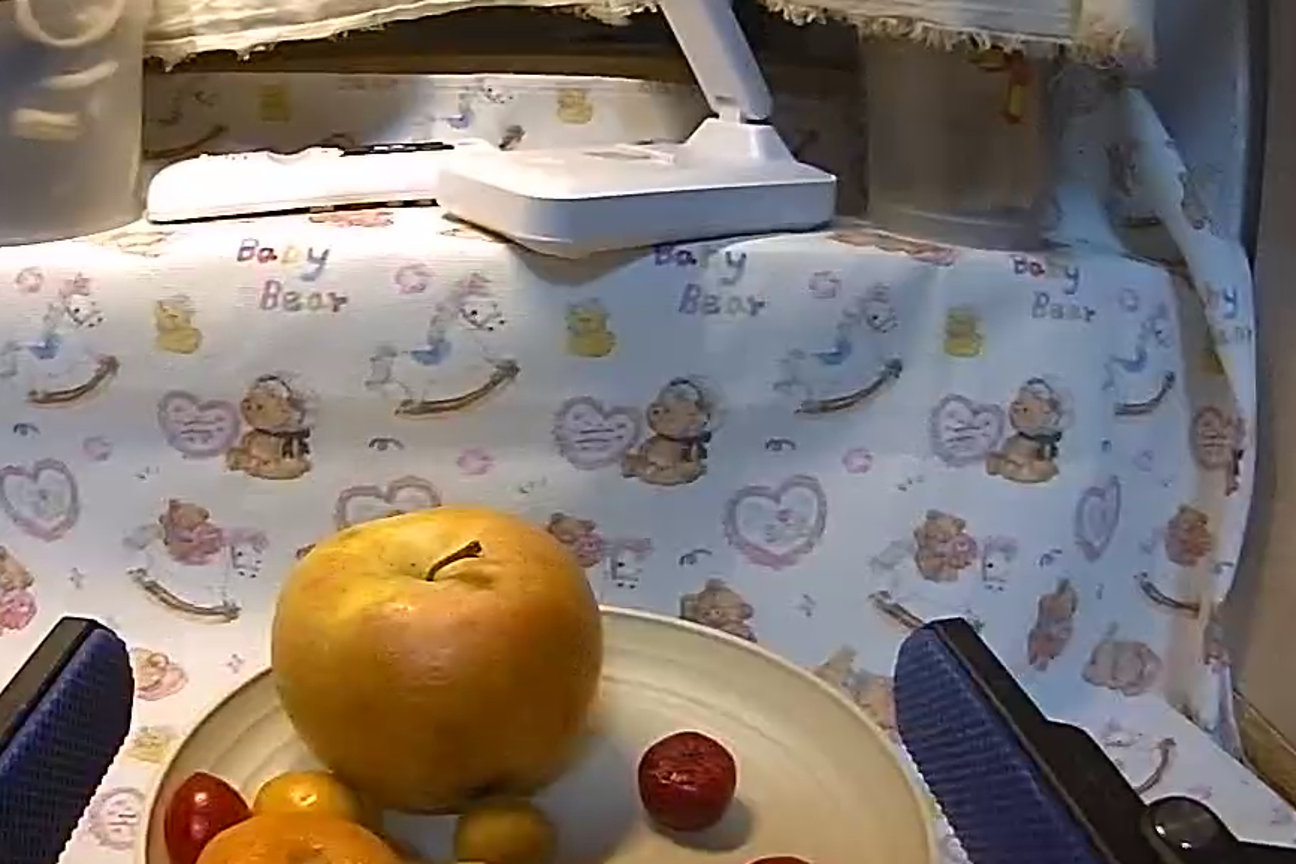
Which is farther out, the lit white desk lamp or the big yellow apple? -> the lit white desk lamp
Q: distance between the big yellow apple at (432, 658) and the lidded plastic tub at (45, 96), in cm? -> 23.2 cm
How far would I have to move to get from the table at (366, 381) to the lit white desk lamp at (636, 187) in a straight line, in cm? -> 10.5 cm
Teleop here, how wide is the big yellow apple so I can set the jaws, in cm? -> 8.3 cm
